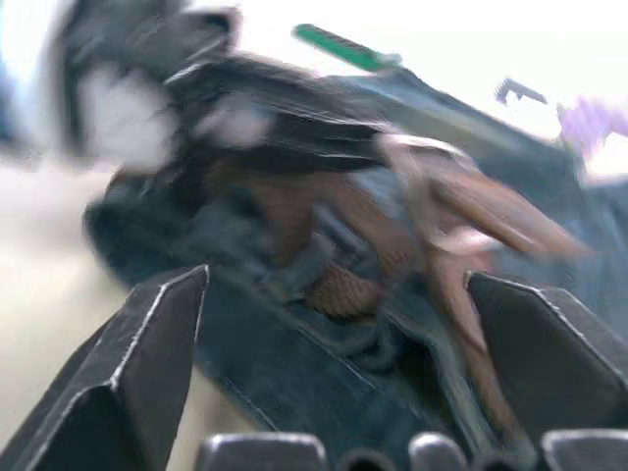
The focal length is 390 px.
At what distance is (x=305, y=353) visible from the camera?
135 millimetres

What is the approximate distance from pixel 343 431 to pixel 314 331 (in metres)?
0.04

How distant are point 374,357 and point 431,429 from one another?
2.8 centimetres

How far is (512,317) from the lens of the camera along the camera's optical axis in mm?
82

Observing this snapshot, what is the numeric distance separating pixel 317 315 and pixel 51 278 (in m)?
0.11

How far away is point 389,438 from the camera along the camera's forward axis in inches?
4.68

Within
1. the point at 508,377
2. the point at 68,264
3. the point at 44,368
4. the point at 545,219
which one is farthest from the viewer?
the point at 68,264

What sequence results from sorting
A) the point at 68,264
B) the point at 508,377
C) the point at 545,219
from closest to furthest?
the point at 508,377 < the point at 545,219 < the point at 68,264

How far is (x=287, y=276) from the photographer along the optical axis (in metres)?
0.16

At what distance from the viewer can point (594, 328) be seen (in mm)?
66

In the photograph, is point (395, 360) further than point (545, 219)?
Yes

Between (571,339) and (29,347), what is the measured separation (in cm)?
15.9

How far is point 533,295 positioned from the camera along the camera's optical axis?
0.08m

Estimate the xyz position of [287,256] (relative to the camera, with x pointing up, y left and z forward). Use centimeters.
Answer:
(-0.8, 1.2, 15.8)

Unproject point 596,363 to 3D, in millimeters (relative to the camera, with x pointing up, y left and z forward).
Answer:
(-20, -44, 60)

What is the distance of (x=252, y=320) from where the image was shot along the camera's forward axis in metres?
0.14

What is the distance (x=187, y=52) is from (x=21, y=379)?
0.389 ft

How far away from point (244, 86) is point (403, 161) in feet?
0.19

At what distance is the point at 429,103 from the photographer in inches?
18.67

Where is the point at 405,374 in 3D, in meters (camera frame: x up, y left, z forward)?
(-0.048, -0.031, 0.132)

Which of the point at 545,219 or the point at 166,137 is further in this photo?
the point at 166,137

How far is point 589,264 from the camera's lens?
246 millimetres

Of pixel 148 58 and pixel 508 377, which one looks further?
pixel 148 58
